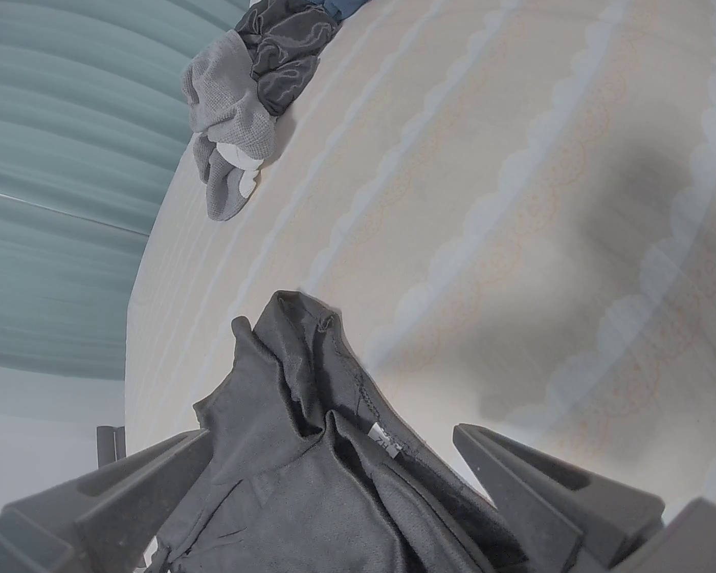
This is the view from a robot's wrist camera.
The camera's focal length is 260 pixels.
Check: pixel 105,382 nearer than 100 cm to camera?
No.
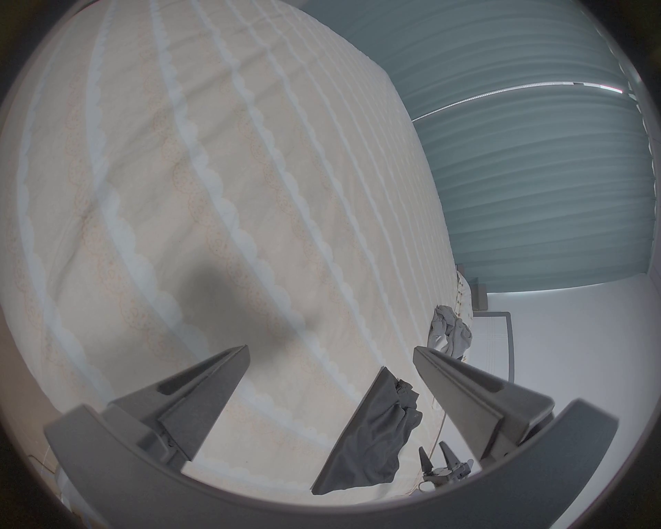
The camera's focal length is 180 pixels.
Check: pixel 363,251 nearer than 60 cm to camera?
Yes.
